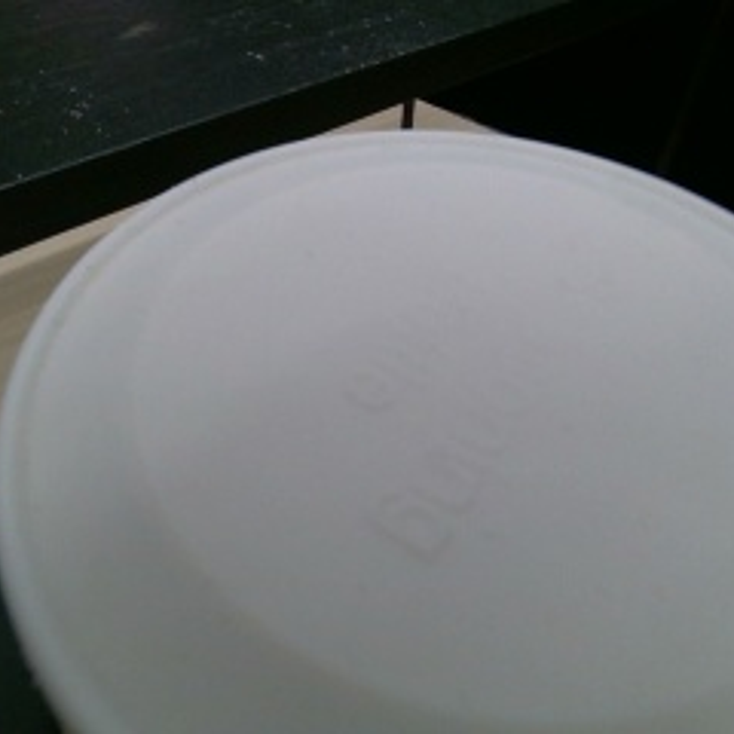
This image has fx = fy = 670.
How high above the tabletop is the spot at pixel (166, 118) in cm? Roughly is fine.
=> 0 centimeters.
